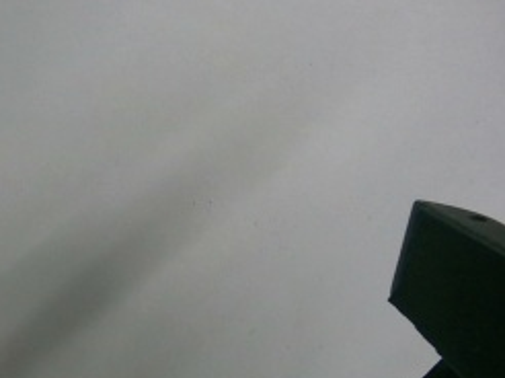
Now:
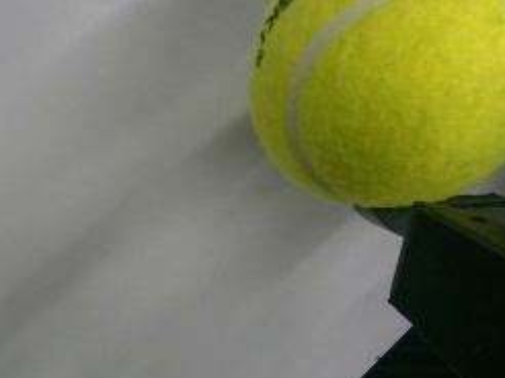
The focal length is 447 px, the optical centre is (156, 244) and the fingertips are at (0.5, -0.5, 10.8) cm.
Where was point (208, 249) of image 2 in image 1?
[228, 265]
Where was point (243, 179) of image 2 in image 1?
[263, 188]
